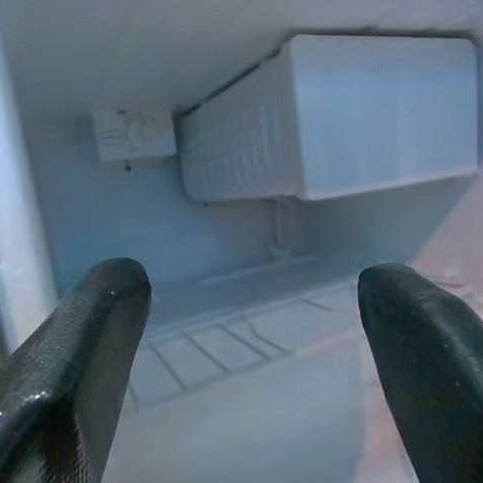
To slide the thermostat dial toward the centre of the photo, which side of it should I push, left or right?
left

If the white freezer box near (340, 116) were used as a stand-in for the size of the thermostat dial, would that underestimate or overestimate the size of the thermostat dial?
overestimate

Which would leave more of the scene visible when the robot holds it up to its camera, the thermostat dial or the white freezer box near (340, 116)?
the thermostat dial

